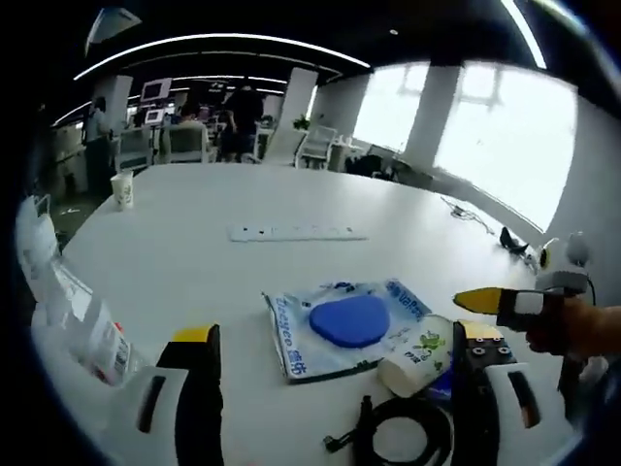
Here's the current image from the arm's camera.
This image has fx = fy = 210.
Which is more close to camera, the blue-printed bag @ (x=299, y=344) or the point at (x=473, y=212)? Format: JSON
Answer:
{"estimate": "blue-printed bag @ (x=299, y=344)"}
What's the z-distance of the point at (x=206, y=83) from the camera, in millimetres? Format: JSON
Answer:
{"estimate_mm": 1890}
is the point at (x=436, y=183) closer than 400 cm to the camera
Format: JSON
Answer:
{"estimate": true}
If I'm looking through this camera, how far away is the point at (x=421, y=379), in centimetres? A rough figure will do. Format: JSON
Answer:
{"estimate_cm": 14}
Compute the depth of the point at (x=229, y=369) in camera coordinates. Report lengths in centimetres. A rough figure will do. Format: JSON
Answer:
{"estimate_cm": 16}
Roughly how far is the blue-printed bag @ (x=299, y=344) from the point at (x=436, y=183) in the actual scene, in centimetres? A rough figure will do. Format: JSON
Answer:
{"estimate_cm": 244}
